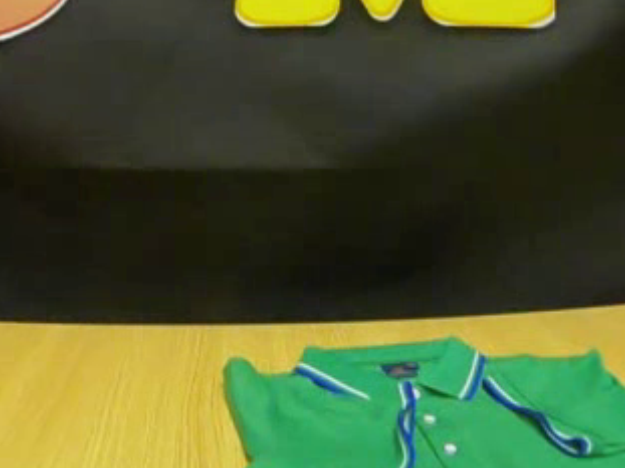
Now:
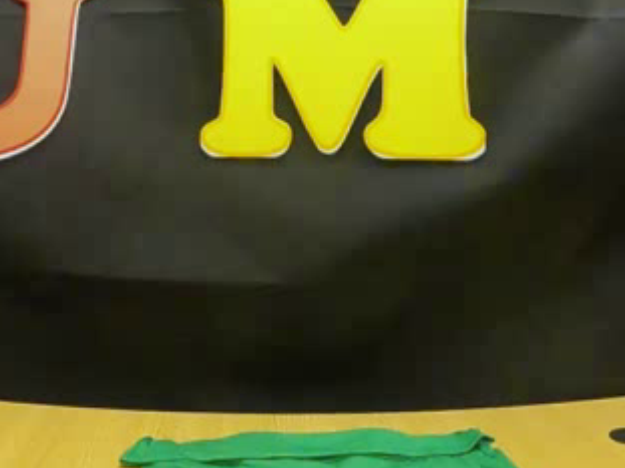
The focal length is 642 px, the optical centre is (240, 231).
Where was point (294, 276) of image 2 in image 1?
[349, 159]
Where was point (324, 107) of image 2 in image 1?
out of view
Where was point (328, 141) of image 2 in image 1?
[382, 7]
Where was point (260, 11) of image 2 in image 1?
out of view
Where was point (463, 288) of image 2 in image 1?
[534, 174]
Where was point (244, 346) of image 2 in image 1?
[292, 245]
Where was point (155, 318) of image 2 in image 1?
[188, 215]
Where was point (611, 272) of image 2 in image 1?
out of view
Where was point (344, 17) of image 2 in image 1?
out of view
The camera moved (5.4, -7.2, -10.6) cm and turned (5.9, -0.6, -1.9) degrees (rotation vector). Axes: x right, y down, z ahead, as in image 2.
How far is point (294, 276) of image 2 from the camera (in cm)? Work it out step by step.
Same point in image 1: (349, 159)
Lens distortion: too large to triangulate
Estimated depth ≈ 74.5 cm
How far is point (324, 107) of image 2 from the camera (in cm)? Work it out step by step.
Same point in image 1: out of view, so can't triangulate
Estimated depth ≈ 71.9 cm
